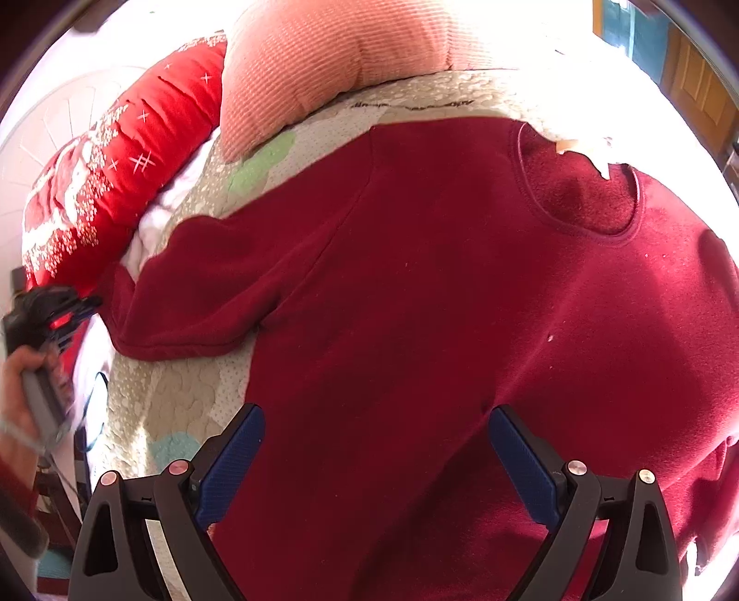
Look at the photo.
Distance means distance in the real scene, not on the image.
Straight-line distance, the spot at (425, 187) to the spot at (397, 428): 5.6 in.
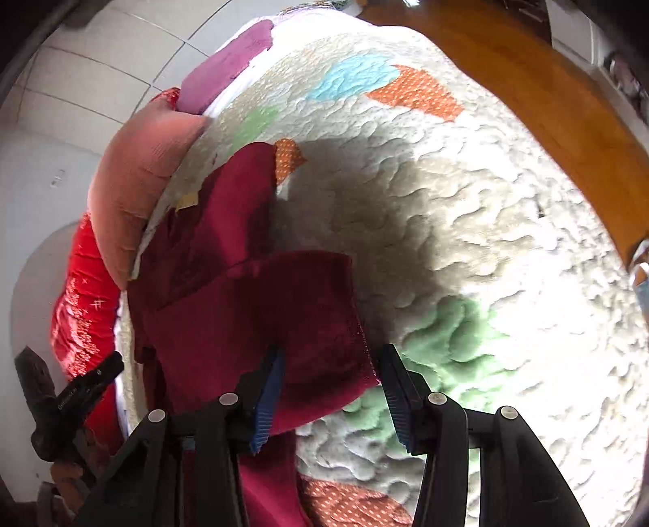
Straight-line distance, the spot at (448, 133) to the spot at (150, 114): 22.5 in.
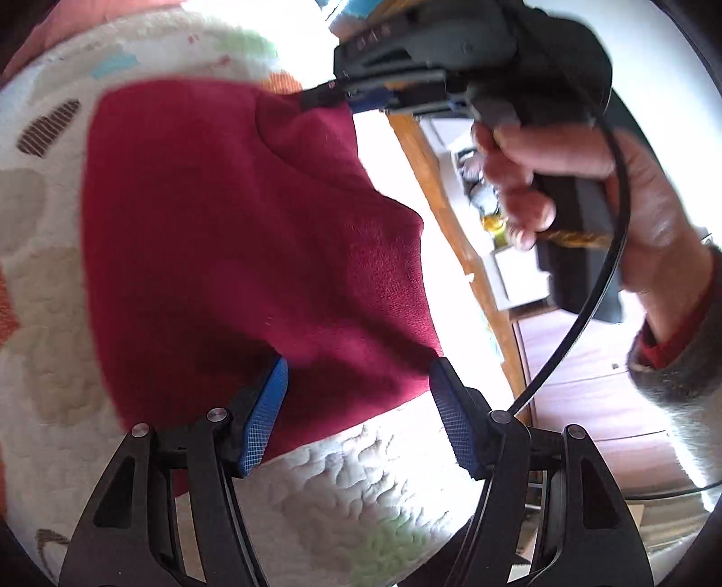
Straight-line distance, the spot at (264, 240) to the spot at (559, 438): 6.1 in.
